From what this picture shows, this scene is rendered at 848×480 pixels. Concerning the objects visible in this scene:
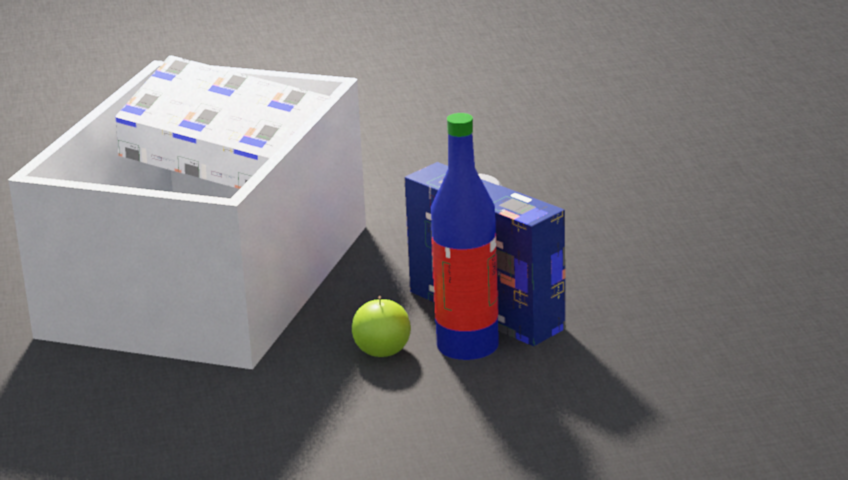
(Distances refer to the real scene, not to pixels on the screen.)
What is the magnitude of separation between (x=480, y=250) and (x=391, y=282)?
274 mm

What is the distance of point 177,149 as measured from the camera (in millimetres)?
2389

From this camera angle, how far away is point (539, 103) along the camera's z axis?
9.739 ft

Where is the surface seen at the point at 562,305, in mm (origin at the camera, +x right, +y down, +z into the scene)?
(170, 81, 2301)

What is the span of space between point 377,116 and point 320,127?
561 mm

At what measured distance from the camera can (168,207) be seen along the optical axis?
2198 millimetres

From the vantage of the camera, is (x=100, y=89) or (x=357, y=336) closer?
(x=357, y=336)

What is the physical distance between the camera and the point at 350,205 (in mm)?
2531

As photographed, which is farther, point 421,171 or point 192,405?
point 421,171

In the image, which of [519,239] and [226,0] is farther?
[226,0]

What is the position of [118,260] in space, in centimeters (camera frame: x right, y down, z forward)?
(-36.8, 2.5, 225.6)

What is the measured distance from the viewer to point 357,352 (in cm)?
229.0

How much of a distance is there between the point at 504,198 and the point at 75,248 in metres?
0.524

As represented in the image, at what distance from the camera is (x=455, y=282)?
221.8 cm

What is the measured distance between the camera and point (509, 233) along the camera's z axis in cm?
224.3

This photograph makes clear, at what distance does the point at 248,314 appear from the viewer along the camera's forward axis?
87.93 inches

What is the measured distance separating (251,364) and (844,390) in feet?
2.303
